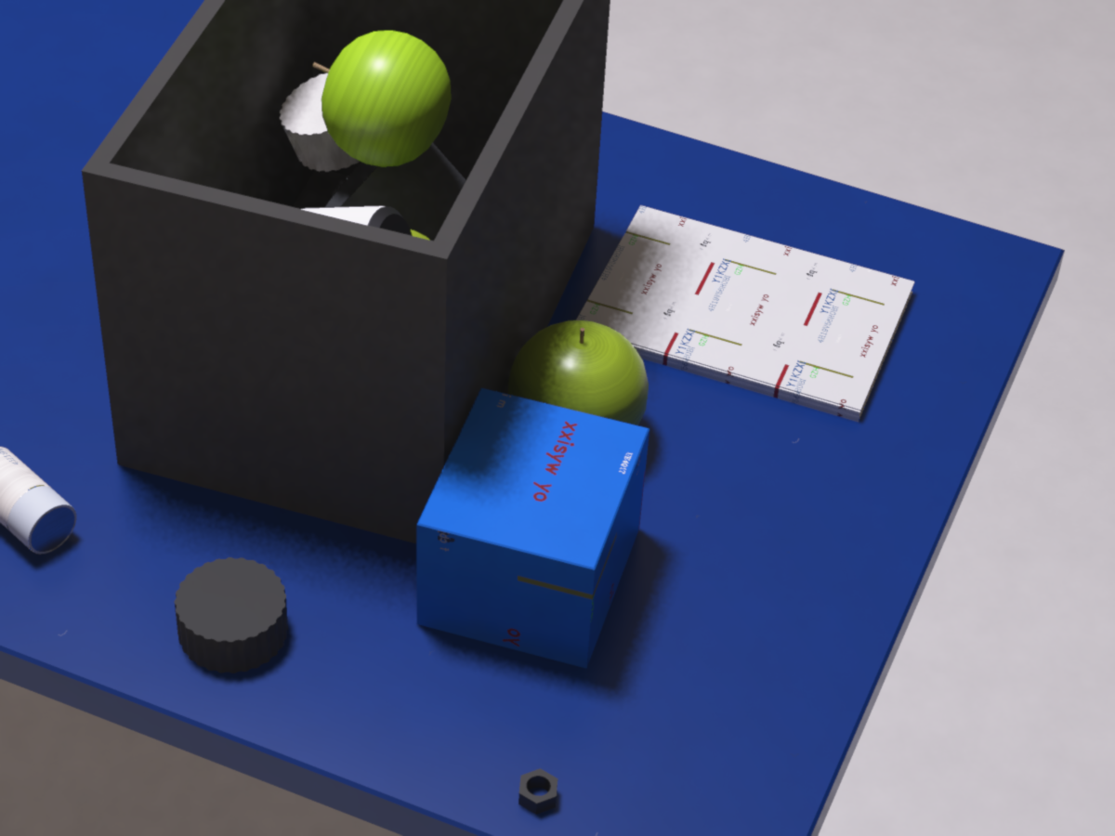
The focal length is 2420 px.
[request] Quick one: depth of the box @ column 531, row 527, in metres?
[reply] 1.28 m.
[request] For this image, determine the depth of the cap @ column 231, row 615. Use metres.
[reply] 1.30 m.
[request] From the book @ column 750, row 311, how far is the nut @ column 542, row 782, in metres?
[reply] 0.38 m.
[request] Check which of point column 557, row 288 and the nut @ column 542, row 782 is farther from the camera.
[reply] Point column 557, row 288.
